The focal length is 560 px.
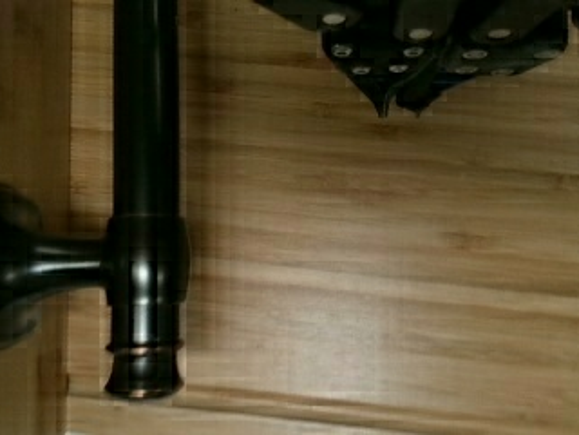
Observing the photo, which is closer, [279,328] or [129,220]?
[129,220]

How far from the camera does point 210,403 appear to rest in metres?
0.24

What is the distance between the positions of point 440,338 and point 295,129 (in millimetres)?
111

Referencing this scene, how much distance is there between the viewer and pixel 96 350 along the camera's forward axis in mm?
245

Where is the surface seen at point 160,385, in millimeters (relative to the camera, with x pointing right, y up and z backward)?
(-41, -53, -179)

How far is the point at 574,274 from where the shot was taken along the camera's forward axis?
0.24 meters

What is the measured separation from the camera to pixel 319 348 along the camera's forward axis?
0.793 ft

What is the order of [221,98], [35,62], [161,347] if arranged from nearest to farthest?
1. [161,347]
2. [35,62]
3. [221,98]

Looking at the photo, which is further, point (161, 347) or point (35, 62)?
point (35, 62)

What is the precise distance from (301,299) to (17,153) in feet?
0.42

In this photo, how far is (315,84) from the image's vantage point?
0.827 feet

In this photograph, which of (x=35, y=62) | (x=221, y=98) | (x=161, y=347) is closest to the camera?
(x=161, y=347)

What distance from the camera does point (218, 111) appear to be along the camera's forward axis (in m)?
0.25

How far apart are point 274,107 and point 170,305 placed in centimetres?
10.9

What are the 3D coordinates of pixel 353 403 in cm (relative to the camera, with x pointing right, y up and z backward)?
(2.7, -7.9, -23.9)

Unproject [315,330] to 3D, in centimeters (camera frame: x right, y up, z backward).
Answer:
(1.1, -4.9, -24.2)

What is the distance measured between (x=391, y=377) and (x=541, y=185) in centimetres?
10.6

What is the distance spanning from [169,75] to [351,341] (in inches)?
5.21

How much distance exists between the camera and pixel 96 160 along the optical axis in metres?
0.25

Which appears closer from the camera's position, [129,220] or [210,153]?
[129,220]

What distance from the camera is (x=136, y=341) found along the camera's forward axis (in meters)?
0.18

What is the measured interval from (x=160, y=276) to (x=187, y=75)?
0.368 feet

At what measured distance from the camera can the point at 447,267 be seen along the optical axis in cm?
24.2
